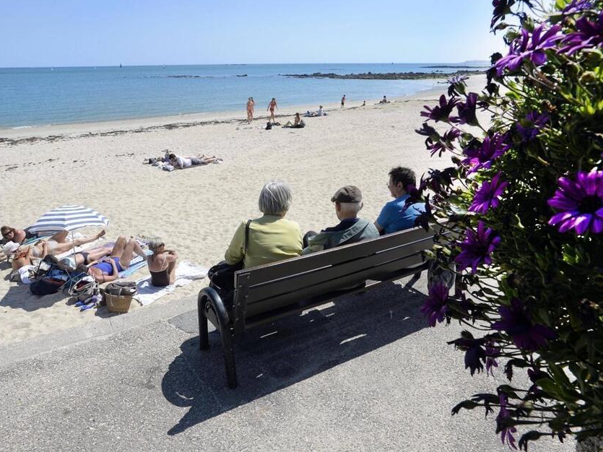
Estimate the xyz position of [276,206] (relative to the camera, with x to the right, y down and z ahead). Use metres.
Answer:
(-0.20, -0.15, 3.75)

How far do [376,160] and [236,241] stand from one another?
1018 centimetres

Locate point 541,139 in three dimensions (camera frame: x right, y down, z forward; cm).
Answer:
(70, -25, 140)

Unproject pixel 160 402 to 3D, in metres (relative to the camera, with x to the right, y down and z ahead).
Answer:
(-0.94, 1.18, 3.08)

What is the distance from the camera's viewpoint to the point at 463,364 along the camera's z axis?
3492mm

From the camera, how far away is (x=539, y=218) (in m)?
1.46

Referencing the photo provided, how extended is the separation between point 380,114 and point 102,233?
2269 centimetres

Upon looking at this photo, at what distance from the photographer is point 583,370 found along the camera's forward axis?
133 centimetres

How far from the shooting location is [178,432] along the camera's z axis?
9.28ft

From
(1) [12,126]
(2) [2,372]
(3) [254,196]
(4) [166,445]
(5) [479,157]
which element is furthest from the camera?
(1) [12,126]

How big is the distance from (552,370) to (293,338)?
2689mm

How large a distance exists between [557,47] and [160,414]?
286cm

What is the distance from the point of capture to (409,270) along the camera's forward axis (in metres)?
4.22

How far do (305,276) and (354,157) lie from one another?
1119 cm

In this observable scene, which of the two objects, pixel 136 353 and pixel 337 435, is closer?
pixel 337 435

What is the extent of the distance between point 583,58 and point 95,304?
5.23 m

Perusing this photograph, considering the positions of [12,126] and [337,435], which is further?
[12,126]

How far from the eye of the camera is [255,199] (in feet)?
32.3

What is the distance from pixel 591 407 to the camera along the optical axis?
1.21 metres

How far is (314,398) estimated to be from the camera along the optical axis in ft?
10.3

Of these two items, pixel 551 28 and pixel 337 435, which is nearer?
pixel 551 28

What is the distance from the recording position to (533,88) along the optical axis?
160cm

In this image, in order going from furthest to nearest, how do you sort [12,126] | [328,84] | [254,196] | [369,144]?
[328,84] → [12,126] → [369,144] → [254,196]
